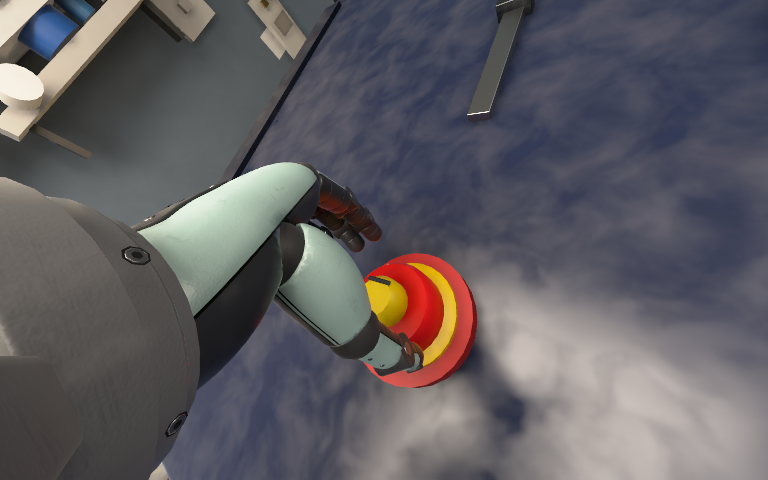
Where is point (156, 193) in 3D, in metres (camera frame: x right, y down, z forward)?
(-1.305, -0.267, 1.581)

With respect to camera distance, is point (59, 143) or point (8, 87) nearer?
point (8, 87)

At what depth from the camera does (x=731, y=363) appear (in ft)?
0.422

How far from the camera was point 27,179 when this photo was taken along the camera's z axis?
4.009ft

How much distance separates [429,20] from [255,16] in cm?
210.0

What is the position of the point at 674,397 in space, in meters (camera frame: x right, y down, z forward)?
(0.140, 0.076, 0.133)

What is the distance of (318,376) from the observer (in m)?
0.241

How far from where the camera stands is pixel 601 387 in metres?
0.147

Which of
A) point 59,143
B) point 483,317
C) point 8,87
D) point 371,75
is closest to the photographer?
point 483,317

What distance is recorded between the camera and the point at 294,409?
239 mm

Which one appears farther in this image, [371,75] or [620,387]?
[371,75]

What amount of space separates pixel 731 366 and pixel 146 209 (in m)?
2.085

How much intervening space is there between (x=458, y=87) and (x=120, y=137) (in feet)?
6.148

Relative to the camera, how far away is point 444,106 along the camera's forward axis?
0.309 metres

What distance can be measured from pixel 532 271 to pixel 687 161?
11.3 cm

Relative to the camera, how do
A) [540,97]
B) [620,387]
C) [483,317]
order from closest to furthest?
1. [620,387]
2. [483,317]
3. [540,97]

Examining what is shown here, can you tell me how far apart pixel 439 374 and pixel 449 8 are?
475 mm

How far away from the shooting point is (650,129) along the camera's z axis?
0.190 metres

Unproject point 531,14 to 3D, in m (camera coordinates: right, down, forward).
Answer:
(0.161, -0.246, 0.301)

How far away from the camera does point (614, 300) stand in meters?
0.160

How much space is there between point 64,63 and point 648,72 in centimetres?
171.1

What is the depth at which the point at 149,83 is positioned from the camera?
58.81 inches

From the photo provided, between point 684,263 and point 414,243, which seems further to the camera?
point 414,243
